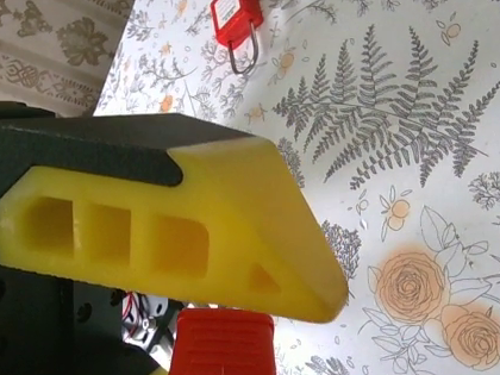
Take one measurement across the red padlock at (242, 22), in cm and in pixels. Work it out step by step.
Actual size ≈ 4.1 cm
Opposite edges: (215, 28), (262, 19)
Size in the image = √((262 - 215)² + (28 - 19)²) = 48 px
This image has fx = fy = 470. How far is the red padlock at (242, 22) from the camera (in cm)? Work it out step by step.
Depth = focal length · actual size / size in the image = 470 · 4.1 / 48 = 40.1 cm
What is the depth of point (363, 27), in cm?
29.8
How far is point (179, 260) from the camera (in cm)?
8.0
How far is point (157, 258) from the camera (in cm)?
7.9
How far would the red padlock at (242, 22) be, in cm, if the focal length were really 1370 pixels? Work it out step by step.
Depth = focal length · actual size / size in the image = 1370 · 4.1 / 48 = 117.0 cm
